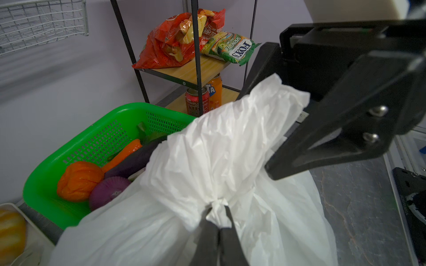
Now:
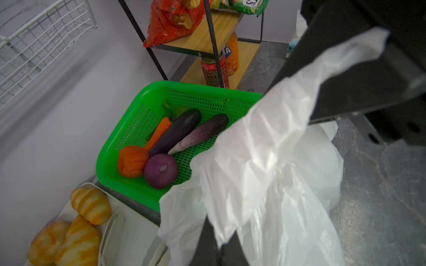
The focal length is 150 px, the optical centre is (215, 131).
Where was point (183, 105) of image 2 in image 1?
[160, 131]
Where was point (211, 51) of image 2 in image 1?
[195, 82]
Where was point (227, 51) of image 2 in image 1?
[212, 90]
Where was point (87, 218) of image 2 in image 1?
out of view
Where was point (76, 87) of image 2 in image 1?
[44, 88]
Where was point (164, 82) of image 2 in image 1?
[144, 104]
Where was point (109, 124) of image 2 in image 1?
[69, 136]
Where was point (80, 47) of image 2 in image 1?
[66, 53]
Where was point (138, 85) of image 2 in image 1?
[118, 104]
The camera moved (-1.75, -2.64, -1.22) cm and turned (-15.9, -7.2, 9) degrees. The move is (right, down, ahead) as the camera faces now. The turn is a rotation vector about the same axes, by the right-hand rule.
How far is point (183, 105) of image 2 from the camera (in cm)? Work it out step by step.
Match in image 1: (160, 131)
Lens distortion: small
Corrected for the turn = (160, 131) rotated by (15.9, 7.2, -9) degrees = (177, 96)
Disparity in y = 96 - 105 = -9 px, too small to triangulate
Estimated depth ~ 42.6 cm
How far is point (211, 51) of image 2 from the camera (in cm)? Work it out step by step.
Match in image 1: (195, 82)
Lens distortion: small, but non-square pixels can throw off triangulation
Estimated depth ~ 29.2 cm
